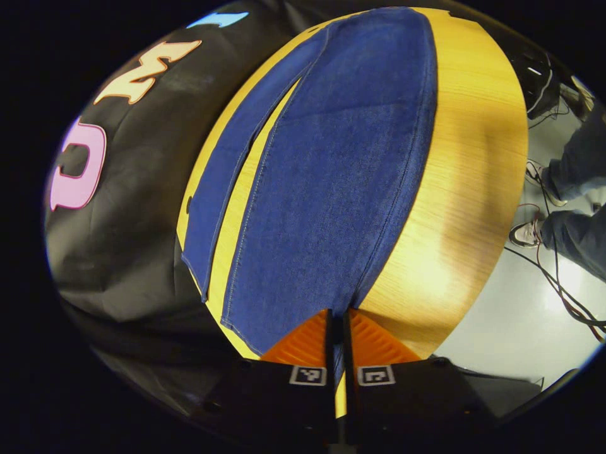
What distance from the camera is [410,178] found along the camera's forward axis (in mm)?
113

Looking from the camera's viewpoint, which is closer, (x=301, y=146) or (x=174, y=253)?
(x=301, y=146)

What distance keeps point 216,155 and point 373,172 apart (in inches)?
14.76

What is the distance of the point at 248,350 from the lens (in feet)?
0.800

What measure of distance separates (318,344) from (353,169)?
13.7cm

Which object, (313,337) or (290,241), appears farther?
(290,241)

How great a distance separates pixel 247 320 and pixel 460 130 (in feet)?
0.999

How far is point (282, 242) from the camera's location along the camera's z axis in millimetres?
193

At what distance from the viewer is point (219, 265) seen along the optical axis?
1.005ft

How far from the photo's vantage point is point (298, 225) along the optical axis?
0.181 metres

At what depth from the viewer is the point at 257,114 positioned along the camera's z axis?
29.9 cm

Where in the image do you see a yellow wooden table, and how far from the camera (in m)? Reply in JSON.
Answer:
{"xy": [469, 189], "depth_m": 0.088}

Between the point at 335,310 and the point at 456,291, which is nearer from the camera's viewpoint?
the point at 456,291

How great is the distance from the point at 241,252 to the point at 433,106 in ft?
0.868

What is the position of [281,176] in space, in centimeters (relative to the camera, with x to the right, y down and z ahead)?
(-2.4, -6.1, 20.9)

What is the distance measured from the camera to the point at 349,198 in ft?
0.479

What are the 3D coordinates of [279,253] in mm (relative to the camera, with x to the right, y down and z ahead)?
(-24, 29, 194)

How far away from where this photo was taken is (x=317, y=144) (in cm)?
18.0
